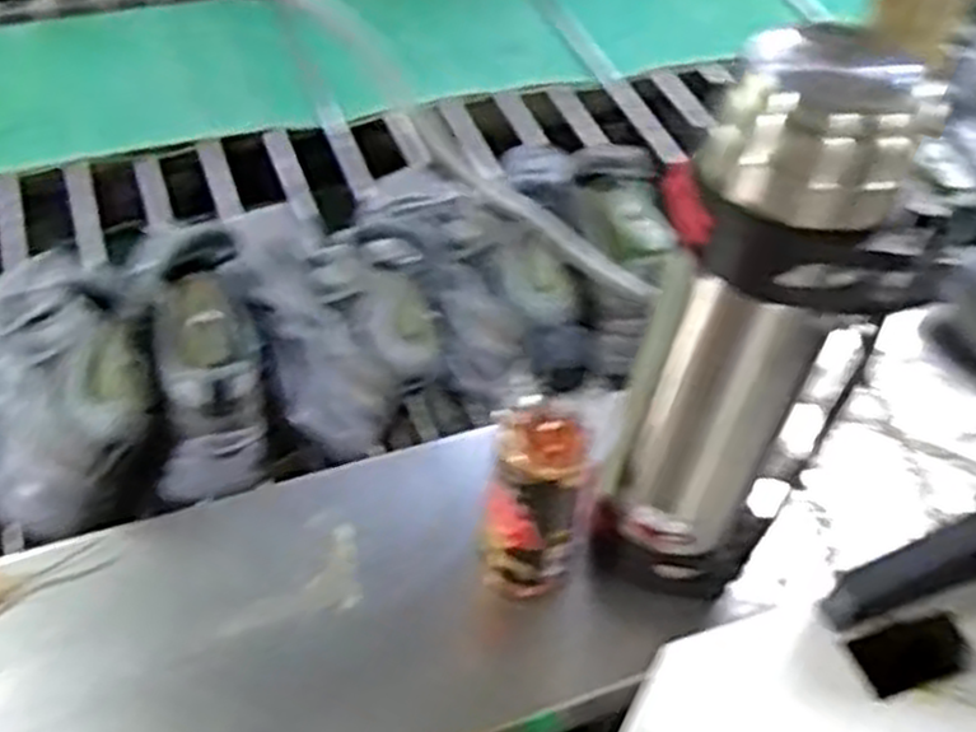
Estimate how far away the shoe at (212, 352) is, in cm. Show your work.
Opposite edges: (205, 229), (215, 500)
Physical size across the view ≈ 21.0 cm
Apparent size = √((215 - 205)² + (500 - 229)²) = 271 px
Focal length ≈ 1010 px
Depth = focal length · physical size / apparent size = 1010 · 21.0 / 271 = 78.3 cm
